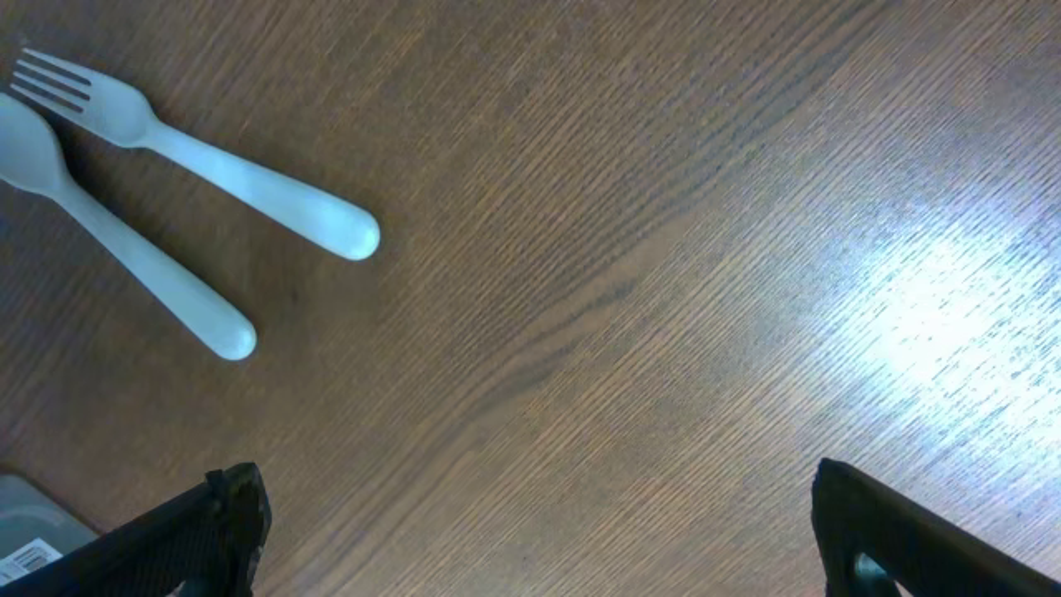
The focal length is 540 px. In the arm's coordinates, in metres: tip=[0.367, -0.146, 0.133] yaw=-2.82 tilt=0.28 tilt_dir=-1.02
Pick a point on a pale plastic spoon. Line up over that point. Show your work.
Pale plastic spoon: pixel (35, 173)
Where the gripper would land: (549, 327)
Gap right in the picture: about -0.221 m
Gap up in the picture: about 0.065 m
Picture right, in the arm's axes = (cos(yaw), sin(yaw)) = (cos(-2.82), sin(-2.82)) = (-0.949, -0.316)
Picture up, in the arm's axes = (-sin(yaw), cos(yaw)) = (0.316, -0.949)
Move = gap right * picture right + gap up * picture up = -0.221 * (-0.949, -0.316) + 0.065 * (0.316, -0.949) = (0.230, 0.008) m
Target = tip + move = (0.367, -0.146) + (0.230, 0.008) = (0.597, -0.138) m
Distance to move = sqrt(0.230^2 + 0.008^2) = 0.230 m
Lined up to begin with (within 0.02 m)? 0.230 >= 0.02, so no
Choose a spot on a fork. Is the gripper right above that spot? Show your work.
Fork: pixel (111, 113)
Where the gripper would land: (549, 327)
Gap right in the picture: about -0.184 m
Gap up in the picture: about 0.090 m
Picture right, in the arm's axes = (cos(yaw), sin(yaw)) = (cos(-2.82), sin(-2.82)) = (-0.949, -0.316)
Picture up, in the arm's axes = (-sin(yaw), cos(yaw)) = (0.316, -0.949)
Move = gap right * picture right + gap up * picture up = -0.184 * (-0.949, -0.316) + 0.090 * (0.316, -0.949) = (0.203, -0.027) m
Target = tip + move = (0.367, -0.146) + (0.203, -0.027) = (0.570, -0.173) m
Distance to move = sqrt(0.203^2 + (-0.027)^2) = 0.205 m
Lined up (within 0.02 m)? 0.205 >= 0.02, so no
